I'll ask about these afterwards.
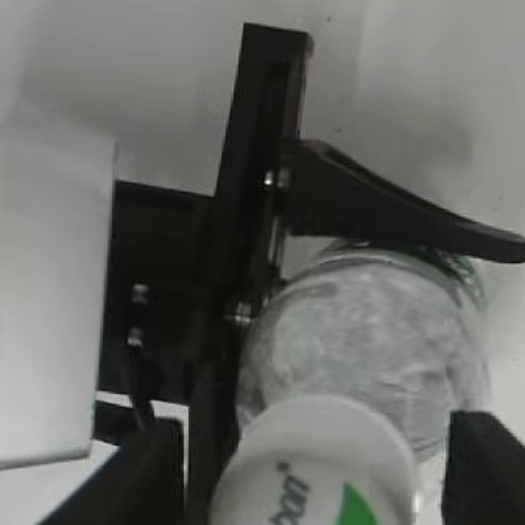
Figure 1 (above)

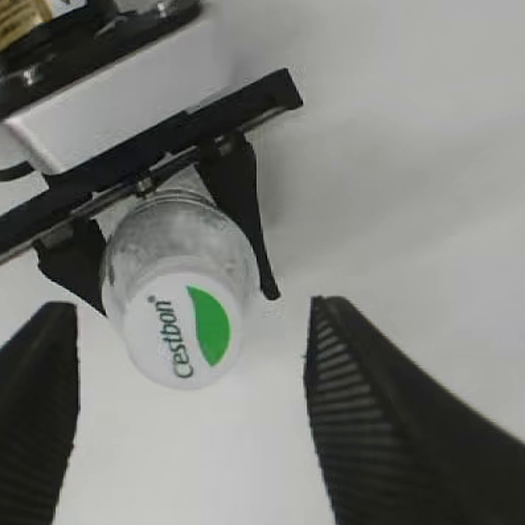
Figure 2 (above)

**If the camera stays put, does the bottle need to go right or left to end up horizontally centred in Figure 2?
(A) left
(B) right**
(B)

